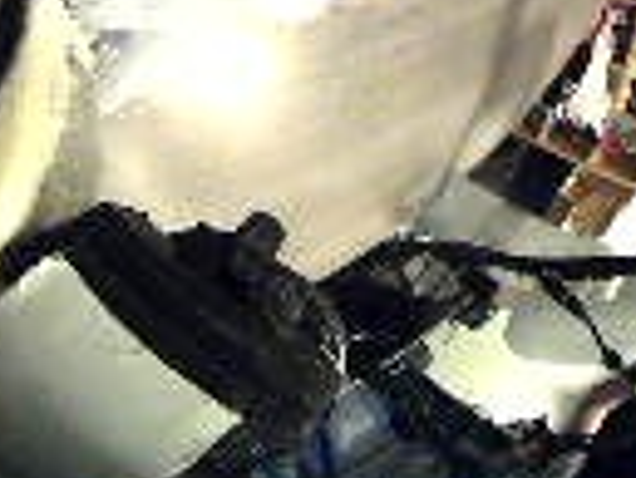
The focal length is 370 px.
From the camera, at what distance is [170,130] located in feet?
0.528

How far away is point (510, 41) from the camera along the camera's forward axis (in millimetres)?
330

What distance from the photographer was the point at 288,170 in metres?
0.230

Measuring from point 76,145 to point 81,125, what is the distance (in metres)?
0.010

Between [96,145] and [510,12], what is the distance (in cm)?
34.3

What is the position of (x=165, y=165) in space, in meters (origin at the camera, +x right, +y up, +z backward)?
(-0.069, 0.029, -0.174)

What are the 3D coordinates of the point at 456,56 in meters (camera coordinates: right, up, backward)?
(0.109, 0.122, -0.270)

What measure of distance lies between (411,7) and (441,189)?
251 mm

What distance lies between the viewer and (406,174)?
1.118 ft

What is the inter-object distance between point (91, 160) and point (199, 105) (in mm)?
53

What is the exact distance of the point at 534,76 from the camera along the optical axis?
0.449 m

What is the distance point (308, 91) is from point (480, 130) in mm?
275

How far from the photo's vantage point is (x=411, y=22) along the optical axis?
0.208 meters

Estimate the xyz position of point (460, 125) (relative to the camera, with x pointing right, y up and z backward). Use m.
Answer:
(0.133, 0.090, -0.356)

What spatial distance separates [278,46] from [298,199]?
11.6 centimetres

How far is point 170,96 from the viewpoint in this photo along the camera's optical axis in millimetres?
147

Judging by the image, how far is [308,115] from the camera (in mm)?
206

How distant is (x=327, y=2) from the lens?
156mm
